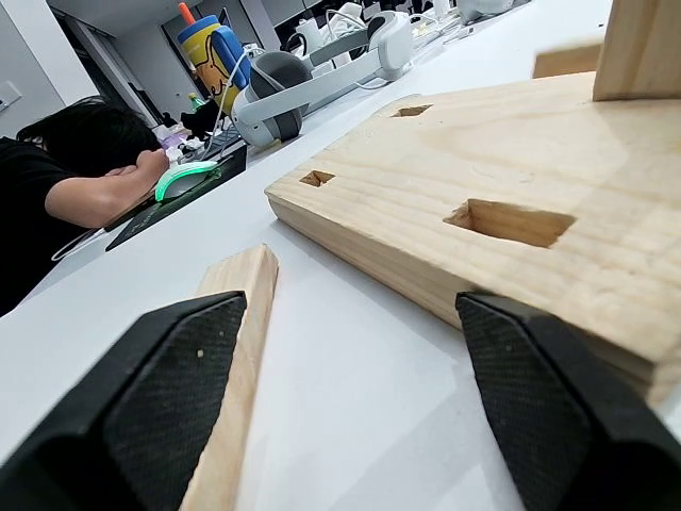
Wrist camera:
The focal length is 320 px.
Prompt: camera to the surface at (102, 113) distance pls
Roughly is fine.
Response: 87 cm

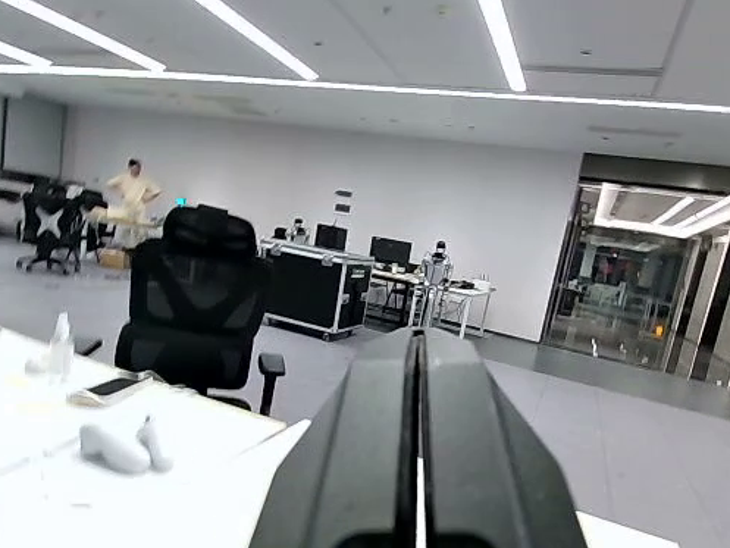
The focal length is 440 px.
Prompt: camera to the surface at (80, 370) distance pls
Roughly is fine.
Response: 100 cm

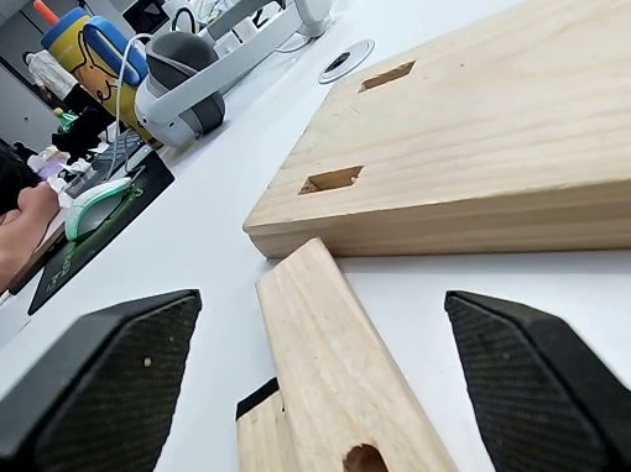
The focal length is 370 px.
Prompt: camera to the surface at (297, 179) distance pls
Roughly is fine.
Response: 19 cm

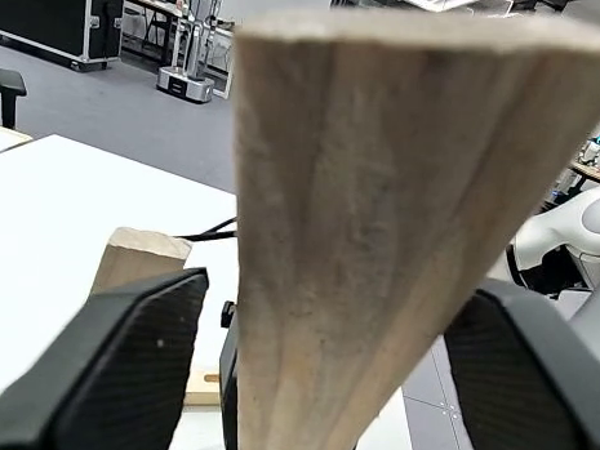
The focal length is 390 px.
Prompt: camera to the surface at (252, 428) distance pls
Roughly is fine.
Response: 11 cm

